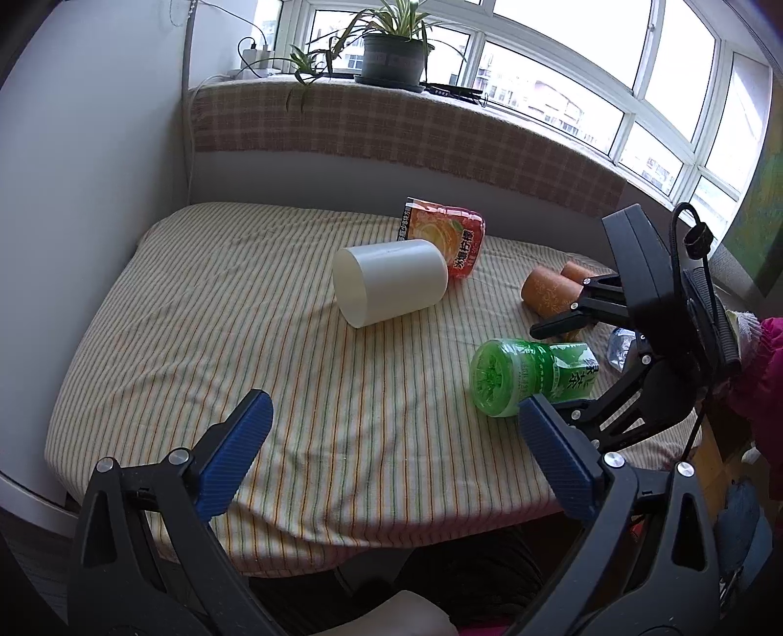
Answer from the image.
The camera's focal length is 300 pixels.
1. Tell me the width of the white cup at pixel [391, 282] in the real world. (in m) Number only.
0.067
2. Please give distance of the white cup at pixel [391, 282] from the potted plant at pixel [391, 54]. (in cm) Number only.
49.2
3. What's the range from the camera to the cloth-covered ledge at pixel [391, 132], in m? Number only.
0.456
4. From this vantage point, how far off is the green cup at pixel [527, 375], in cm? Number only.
20.7
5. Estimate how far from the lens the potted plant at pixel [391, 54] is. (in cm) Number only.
42.1
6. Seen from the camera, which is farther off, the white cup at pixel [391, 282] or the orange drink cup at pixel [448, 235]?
orange drink cup
